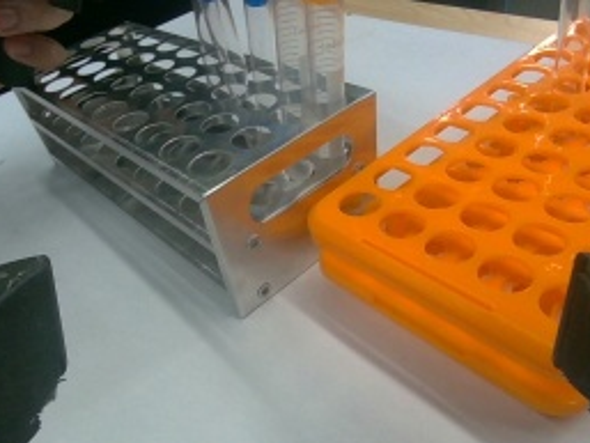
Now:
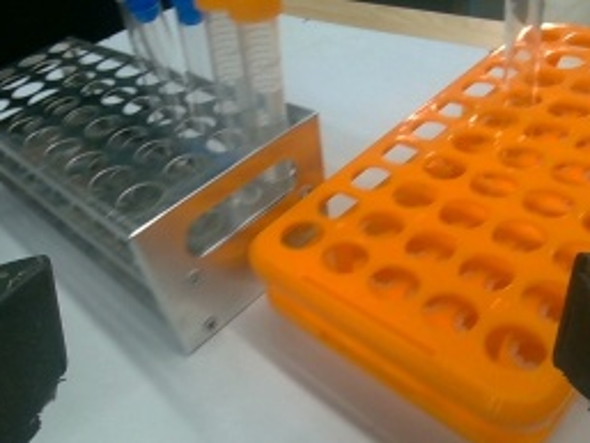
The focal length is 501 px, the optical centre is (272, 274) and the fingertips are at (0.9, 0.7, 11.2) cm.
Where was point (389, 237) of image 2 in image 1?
[443, 207]
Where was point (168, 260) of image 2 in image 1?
[233, 223]
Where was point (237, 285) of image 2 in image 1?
[290, 256]
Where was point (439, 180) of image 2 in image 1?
[491, 157]
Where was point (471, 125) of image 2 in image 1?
[522, 109]
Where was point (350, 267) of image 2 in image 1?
[406, 233]
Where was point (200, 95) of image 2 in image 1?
[259, 75]
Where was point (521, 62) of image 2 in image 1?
[572, 52]
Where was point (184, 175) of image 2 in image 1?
[250, 144]
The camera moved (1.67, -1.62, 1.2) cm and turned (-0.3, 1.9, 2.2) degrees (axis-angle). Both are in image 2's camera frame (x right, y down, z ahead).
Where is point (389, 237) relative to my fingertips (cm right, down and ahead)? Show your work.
In image 1: (443, 207)
Lens distortion: small
Corrected for the turn = (443, 207) rotated by (0.3, -1.9, -2.2) degrees = (422, 199)
Disparity in y = 199 - 237 = -38 px
Pixels from centre = 199 - 274 = -75 px
Depth = (focal length * move down - pixels from centre * move ahead) / disparity = (501 * (-1.62) - (-75) * 1.2) / (-38) = (-811.62 - (-90)) / (-38) = -721.62 / (-38) = 19.0 cm
Right of the camera = (x - centre x) * depth / focal length = (389 - 272) * 19.0 / 501 = 4.4 cm
Down from the camera = (y - centre y) * depth / focal length = (237 - 274) * 19.0 / 501 = -1.4 cm
From the fingertips = (right, down, depth) - fingertips = (4.4, -1.4, 19.0) - (0.9, 0.7, 11.2) = (3.5, -2.1, 7.8) cm
Between the fingers? no
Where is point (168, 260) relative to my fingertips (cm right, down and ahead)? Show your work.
In image 1: (233, 223)
Lens distortion: small
Corrected for the turn = (233, 223) rotated by (0.3, -1.9, -2.2) degrees = (214, 222)
Disparity in x = 214 - 168 = 46 px
Pixels from centre = 214 - 272 = -58 px
Depth = (focal length * move right - pixels from centre * move ahead) / disparity = (501 * 1.67 - (-58) * 1.2) / 46 = (836.67 - (-69.6)) / 46 = 906.27 / 46 = 19.7 cm
Right of the camera = (x - centre x) * depth / focal length = (168 - 272) * 19.7 / 501 = -4.1 cm
Down from the camera = (y - centre y) * depth / focal length = (260 - 274) * 19.7 / 501 = -0.6 cm
From the fingertips = (right, down, depth) - fingertips = (-4.1, -0.6, 19.7) - (0.9, 0.7, 11.2) = (-5.0, -1.3, 8.5) cm
Between the fingers? no
